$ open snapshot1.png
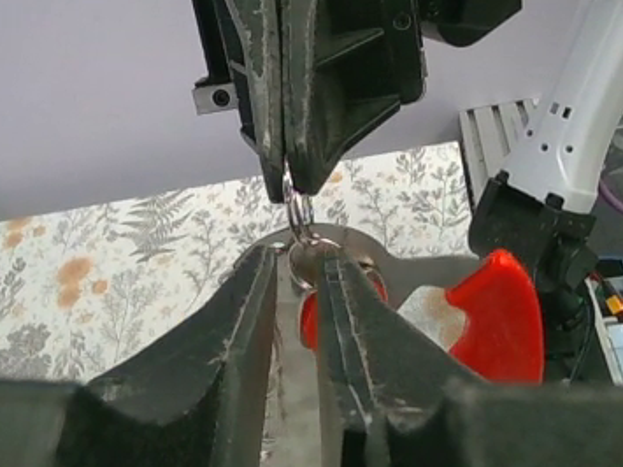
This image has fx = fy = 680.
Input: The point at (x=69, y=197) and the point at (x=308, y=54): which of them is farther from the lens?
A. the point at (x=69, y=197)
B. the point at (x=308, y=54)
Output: A
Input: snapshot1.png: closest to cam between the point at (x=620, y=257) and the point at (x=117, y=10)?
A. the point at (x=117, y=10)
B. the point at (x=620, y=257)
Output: B
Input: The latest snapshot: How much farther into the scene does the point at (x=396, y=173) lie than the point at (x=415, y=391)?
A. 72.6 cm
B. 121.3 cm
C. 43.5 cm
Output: A
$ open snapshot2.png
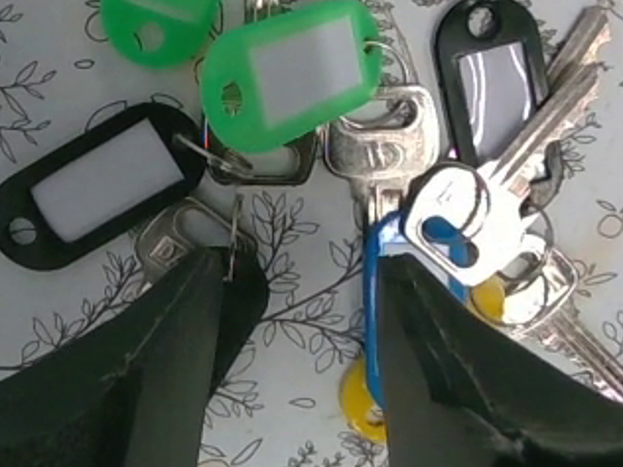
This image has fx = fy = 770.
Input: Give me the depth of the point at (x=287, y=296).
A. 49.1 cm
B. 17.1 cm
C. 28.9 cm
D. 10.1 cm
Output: B
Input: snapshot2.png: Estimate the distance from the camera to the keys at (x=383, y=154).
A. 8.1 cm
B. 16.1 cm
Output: B
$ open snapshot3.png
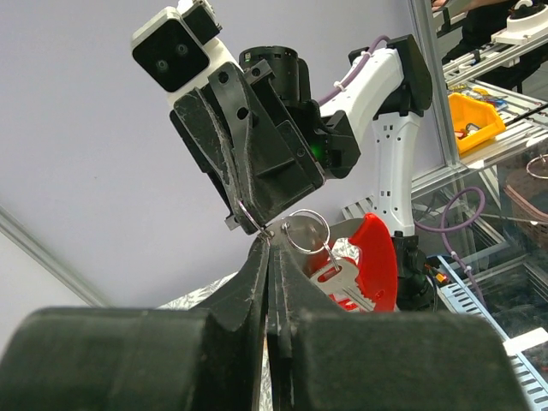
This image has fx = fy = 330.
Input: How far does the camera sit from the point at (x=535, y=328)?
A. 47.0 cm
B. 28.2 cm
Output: A
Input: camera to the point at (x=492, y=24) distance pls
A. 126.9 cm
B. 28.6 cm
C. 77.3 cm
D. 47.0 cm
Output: A
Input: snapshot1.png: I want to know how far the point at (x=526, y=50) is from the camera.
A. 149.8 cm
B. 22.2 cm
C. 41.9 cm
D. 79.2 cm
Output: D
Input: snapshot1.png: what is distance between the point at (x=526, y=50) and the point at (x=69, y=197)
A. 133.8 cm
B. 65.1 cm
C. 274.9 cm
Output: B
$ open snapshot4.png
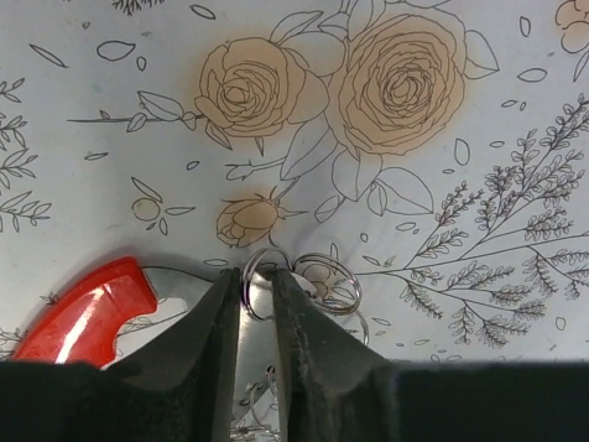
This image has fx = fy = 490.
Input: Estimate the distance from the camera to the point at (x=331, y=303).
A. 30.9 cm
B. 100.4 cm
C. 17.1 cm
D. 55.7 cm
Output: C
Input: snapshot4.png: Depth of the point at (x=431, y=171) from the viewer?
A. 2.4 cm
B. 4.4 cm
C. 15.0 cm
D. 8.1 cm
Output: C
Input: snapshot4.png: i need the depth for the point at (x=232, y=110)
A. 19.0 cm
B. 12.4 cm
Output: B
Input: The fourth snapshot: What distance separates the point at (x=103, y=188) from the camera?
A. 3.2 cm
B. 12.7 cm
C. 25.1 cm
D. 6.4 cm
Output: B
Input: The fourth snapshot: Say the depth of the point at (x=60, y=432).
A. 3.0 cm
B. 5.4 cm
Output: A
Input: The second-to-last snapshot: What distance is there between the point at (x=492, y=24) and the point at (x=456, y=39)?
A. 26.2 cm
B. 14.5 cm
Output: A
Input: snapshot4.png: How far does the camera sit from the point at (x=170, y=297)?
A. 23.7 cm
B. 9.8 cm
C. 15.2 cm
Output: C
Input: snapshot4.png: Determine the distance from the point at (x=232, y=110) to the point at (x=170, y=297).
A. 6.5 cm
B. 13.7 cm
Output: A
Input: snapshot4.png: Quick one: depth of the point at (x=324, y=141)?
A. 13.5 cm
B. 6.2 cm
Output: A
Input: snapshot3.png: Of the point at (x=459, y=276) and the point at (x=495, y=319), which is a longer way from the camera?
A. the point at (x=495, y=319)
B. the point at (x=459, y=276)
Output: B
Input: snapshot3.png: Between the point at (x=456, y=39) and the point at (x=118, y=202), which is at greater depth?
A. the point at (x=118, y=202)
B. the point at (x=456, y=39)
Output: B
